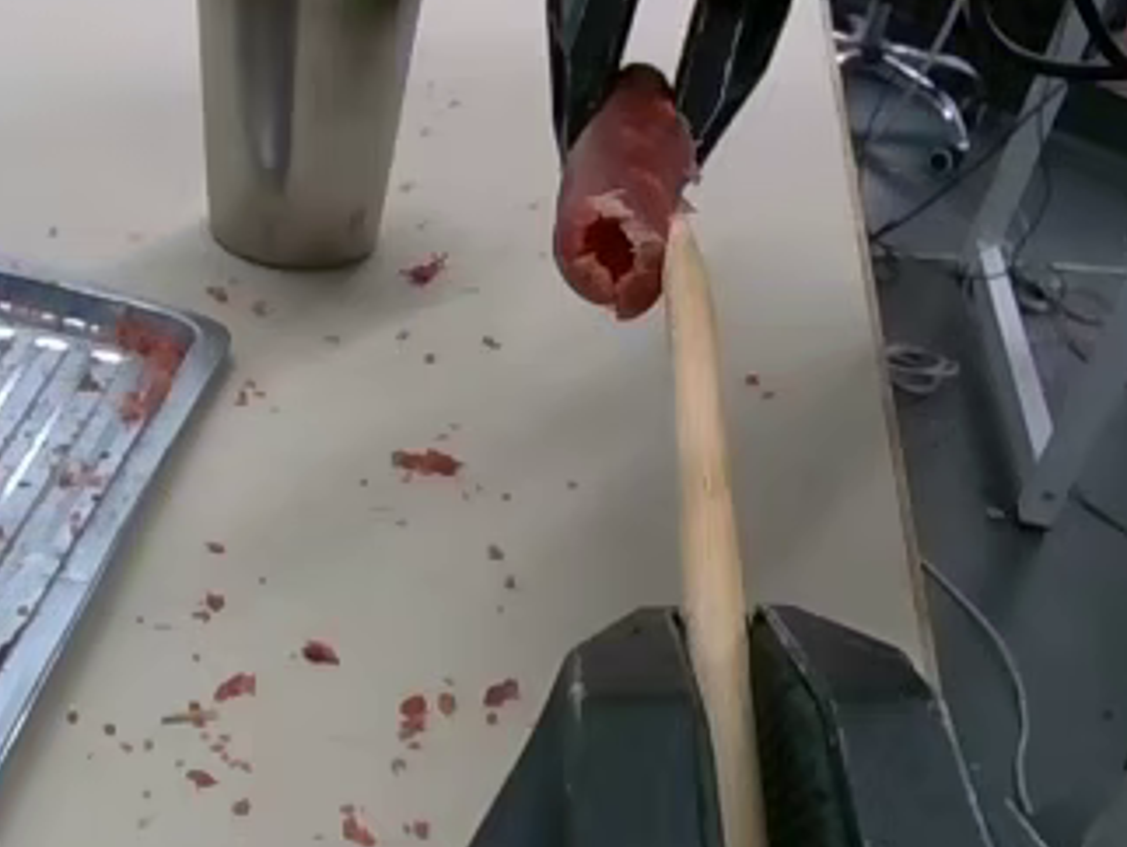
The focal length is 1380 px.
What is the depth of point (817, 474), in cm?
33.7
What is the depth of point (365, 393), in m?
0.331
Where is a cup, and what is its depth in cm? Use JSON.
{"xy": [306, 36], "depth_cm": 33.4}
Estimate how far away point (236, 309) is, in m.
0.347
